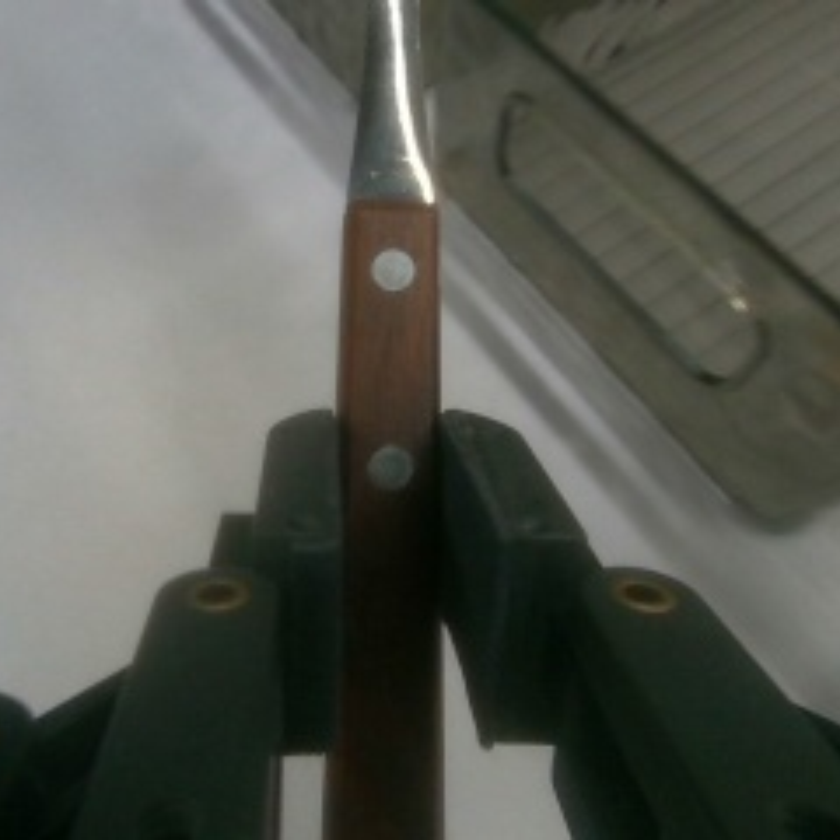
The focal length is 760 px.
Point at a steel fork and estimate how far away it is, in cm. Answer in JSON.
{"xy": [386, 404], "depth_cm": 8.6}
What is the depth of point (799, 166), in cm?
23.6
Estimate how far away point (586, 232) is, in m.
0.19
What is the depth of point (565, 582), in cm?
6.9
